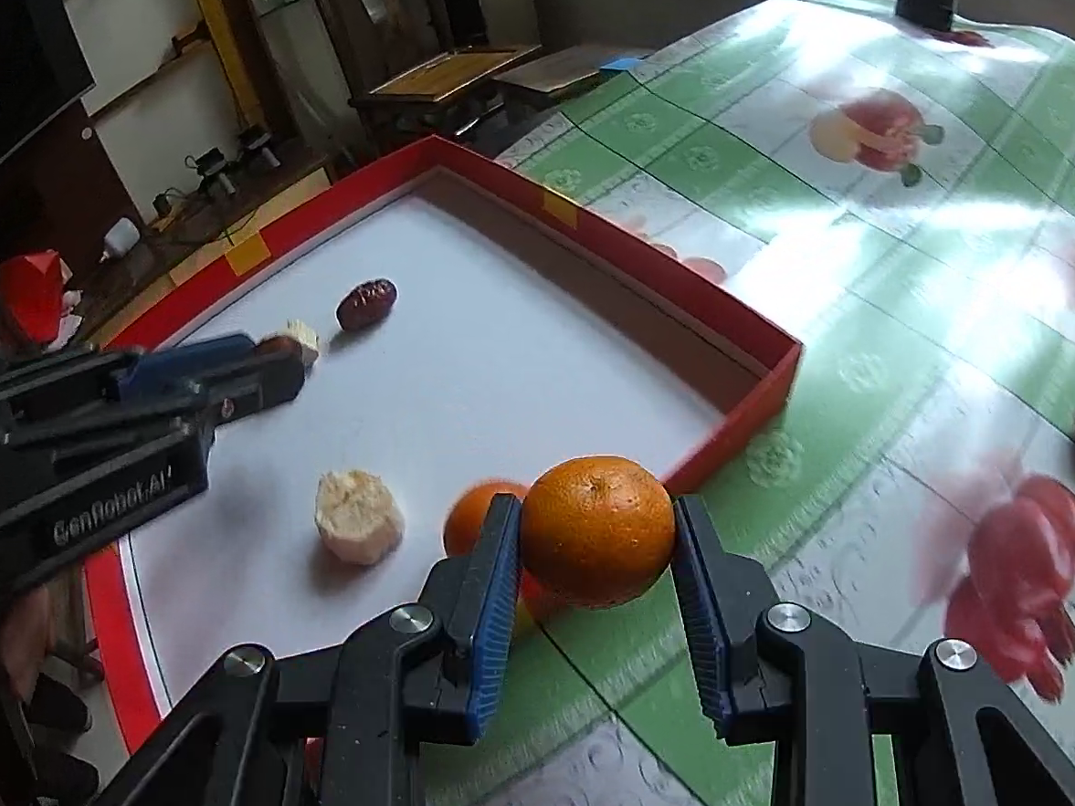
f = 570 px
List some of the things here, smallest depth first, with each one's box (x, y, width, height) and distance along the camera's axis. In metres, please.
cream-colored root slice: [315, 470, 89, 96], 0.166 m
brown round nut: [336, 278, 61, 54], 0.239 m
red and white tray: [86, 139, 715, 609], 0.243 m

